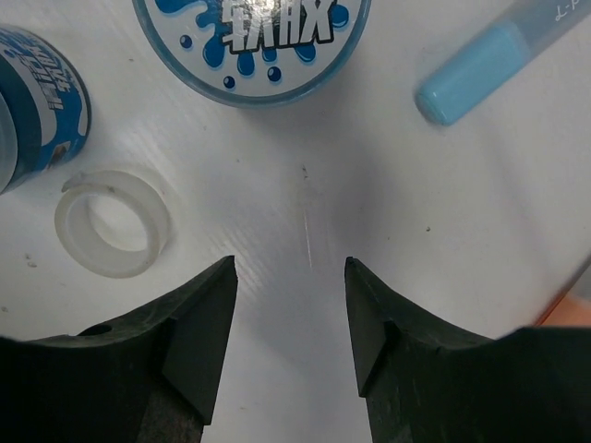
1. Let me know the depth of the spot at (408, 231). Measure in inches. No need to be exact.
8 inches.
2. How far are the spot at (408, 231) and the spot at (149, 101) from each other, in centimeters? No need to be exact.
About 15 centimeters.
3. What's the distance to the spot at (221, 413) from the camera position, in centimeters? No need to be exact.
26 centimeters.
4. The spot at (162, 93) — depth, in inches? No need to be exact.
I'd say 7 inches.
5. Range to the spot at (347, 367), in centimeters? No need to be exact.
Approximately 24 centimeters.
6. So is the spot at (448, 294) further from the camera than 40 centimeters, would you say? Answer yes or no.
no
